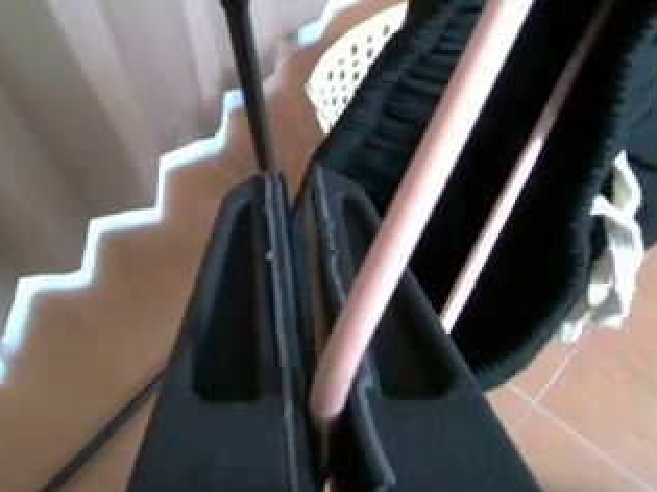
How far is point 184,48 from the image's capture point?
1.25 meters

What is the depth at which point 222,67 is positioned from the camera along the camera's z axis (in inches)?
54.52

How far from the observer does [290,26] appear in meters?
1.49

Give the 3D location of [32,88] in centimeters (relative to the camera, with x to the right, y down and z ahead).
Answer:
(-46.7, -24.8, 101.4)

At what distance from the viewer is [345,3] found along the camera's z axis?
1.62m

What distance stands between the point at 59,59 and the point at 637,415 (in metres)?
1.08

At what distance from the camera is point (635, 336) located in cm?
122.9

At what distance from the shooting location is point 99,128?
119.2 centimetres

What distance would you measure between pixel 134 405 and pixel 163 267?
11.25 inches

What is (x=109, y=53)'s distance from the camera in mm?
1101

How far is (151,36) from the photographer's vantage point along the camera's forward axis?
3.815 feet

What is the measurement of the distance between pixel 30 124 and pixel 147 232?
1.265 ft

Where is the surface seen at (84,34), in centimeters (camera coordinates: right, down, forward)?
(-38.9, -33.7, 103.2)

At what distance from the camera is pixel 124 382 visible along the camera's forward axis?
1223 millimetres

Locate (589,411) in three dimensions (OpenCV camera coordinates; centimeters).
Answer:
(41.6, 26.9, 116.9)
